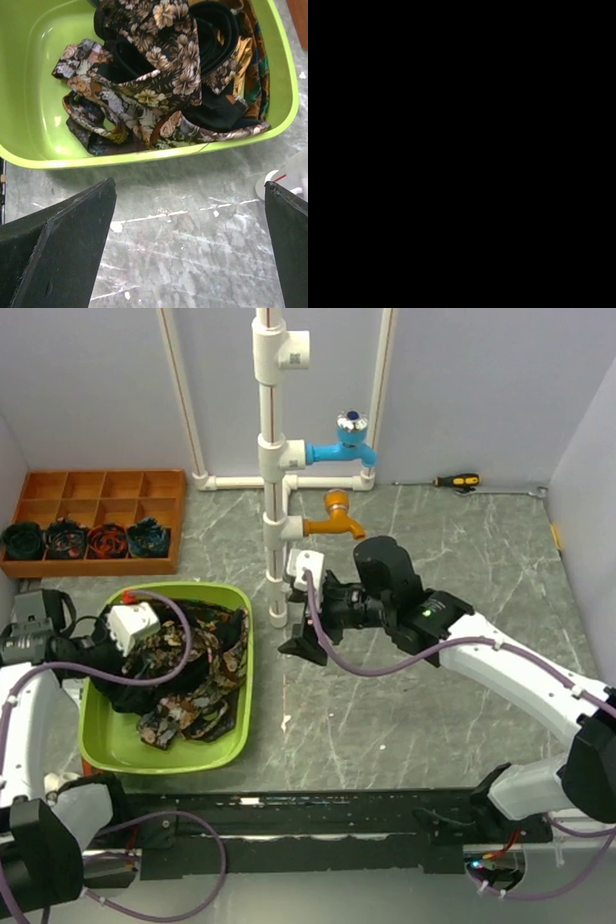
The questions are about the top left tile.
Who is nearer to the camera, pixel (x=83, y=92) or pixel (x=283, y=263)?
pixel (x=283, y=263)
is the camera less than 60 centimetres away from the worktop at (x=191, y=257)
yep
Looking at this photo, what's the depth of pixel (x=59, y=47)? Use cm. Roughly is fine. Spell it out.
forty-three centimetres
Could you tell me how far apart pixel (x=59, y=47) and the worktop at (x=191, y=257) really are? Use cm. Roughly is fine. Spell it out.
thirty-five centimetres
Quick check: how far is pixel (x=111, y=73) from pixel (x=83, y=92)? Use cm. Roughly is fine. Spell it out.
six centimetres
